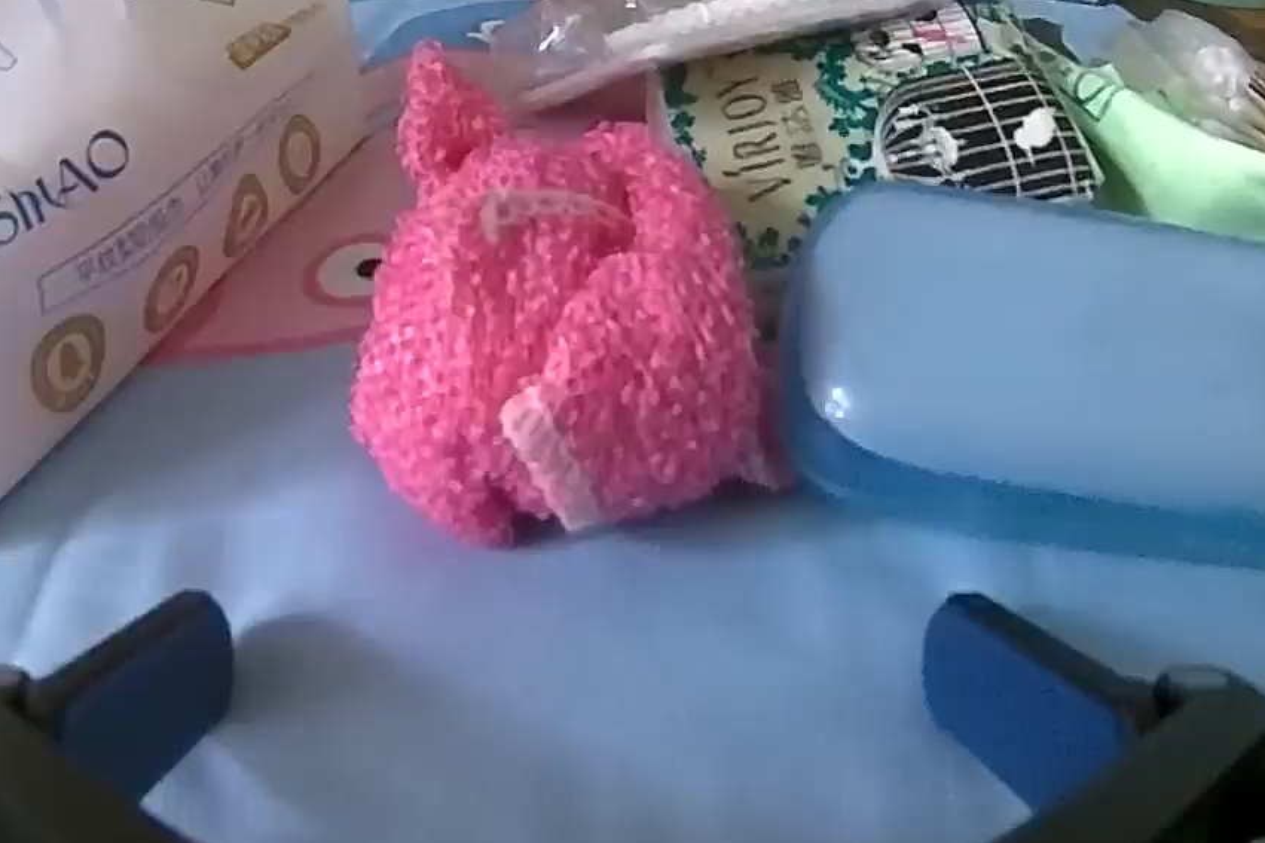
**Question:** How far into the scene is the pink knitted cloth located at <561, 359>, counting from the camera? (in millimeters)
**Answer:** The depth is 135 mm.

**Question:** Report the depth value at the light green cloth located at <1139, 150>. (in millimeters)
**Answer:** Somewhere near 188 mm.

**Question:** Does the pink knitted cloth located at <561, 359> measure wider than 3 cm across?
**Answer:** Yep.

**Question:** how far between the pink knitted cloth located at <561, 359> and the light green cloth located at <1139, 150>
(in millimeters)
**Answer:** It comes to 125 mm.

